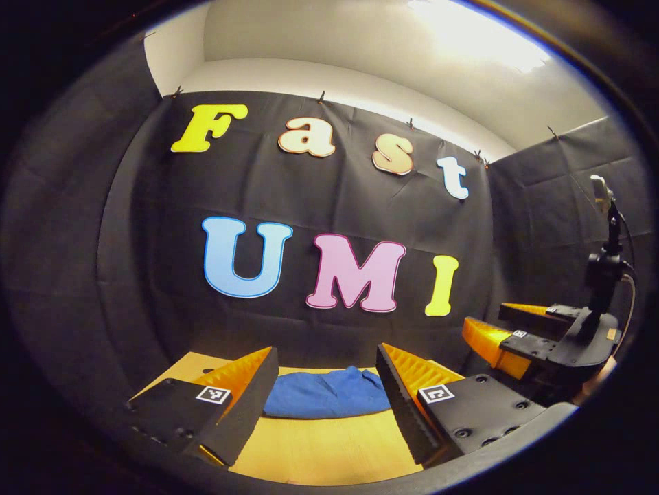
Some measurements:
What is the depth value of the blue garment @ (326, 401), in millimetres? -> Looks like 498 mm.
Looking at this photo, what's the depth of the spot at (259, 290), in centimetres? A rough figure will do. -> Roughly 74 cm from the viewpoint.
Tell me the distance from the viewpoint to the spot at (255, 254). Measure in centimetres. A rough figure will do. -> Depth: 74 cm.
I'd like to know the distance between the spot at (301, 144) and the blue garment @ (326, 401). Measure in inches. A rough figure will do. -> Looks like 41 in.
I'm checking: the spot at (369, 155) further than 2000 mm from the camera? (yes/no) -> No.
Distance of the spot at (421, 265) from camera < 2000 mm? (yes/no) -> Yes.
